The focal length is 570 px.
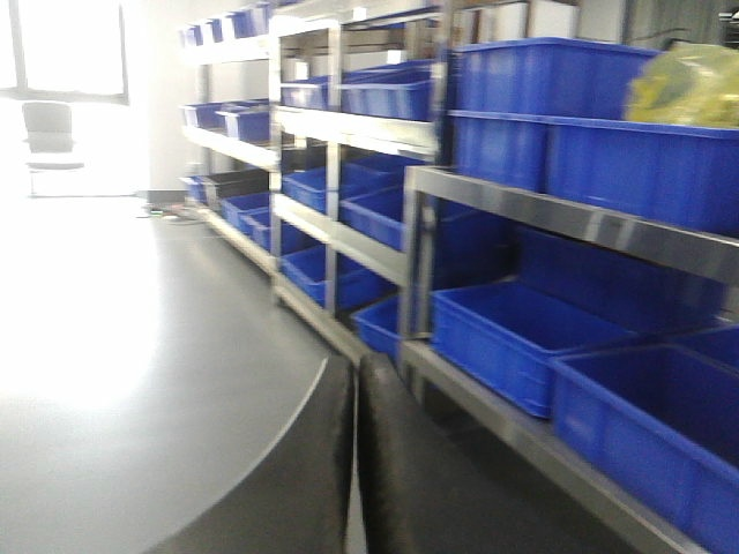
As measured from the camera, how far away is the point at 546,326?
164.0cm

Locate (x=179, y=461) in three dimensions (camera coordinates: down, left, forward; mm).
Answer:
(615, 518, 1683)

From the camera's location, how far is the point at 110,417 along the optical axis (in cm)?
188.8

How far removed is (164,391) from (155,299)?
0.985 m

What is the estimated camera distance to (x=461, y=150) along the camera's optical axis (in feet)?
4.962

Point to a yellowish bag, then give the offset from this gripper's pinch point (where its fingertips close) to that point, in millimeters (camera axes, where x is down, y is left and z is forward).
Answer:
[691, 81], offset (-333, -594, 897)

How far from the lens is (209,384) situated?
2118mm

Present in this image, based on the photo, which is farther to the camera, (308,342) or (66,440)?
(308,342)

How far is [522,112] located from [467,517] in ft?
4.333

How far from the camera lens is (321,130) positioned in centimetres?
225.7

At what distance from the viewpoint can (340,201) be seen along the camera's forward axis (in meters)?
2.217

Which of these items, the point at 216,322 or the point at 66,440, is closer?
the point at 66,440

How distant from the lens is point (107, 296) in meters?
2.966

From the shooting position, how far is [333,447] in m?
0.081

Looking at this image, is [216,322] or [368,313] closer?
[368,313]

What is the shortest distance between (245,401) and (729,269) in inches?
62.97

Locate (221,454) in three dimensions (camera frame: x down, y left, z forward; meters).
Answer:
(0.610, 0.406, 1.725)

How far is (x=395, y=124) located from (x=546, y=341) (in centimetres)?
79.0

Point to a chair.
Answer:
(47, 132)
